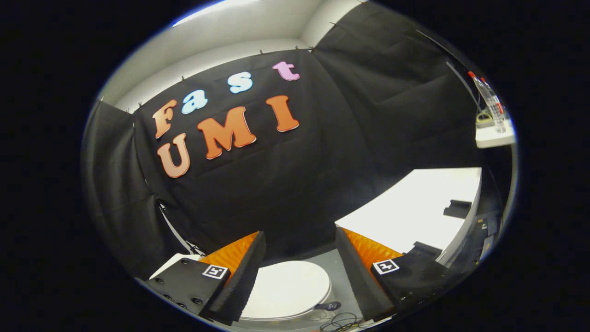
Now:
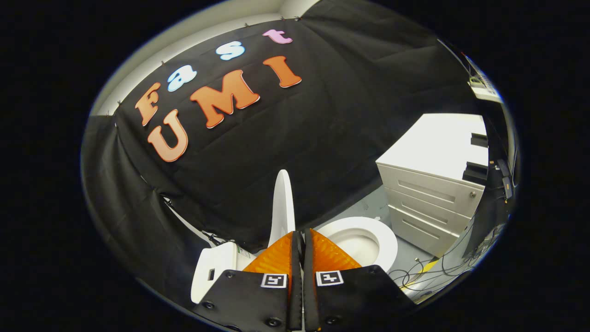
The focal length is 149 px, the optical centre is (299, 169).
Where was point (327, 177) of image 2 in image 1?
[310, 222]
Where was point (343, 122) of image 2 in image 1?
[334, 171]
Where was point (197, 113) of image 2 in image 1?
[201, 142]
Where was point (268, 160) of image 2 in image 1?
[254, 198]
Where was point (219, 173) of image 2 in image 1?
[209, 200]
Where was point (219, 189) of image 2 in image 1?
[207, 213]
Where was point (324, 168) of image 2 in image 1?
[307, 214]
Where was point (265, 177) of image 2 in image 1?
[249, 212]
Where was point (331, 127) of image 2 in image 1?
[320, 175]
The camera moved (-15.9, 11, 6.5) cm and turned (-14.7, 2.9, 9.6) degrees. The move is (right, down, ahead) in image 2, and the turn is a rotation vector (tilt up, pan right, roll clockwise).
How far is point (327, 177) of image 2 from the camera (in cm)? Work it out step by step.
In image 1: (310, 222)
Lens distortion: too large to triangulate
Depth ~ 129.6 cm
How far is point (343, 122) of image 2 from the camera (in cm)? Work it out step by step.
In image 1: (334, 171)
Lens distortion: too large to triangulate
Depth ~ 114.7 cm
